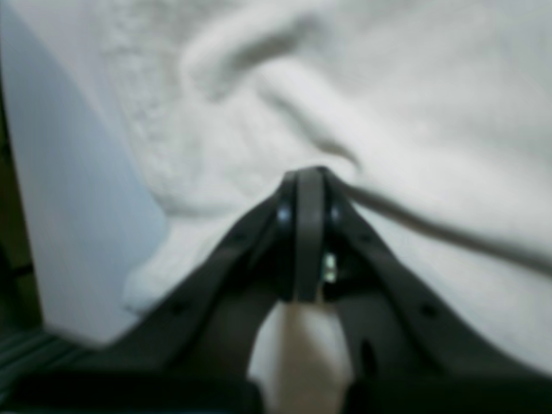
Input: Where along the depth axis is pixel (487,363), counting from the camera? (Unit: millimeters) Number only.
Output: 50
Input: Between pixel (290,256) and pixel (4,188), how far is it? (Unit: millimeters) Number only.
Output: 1618
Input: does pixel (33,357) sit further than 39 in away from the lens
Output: nope
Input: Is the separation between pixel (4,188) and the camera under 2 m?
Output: yep
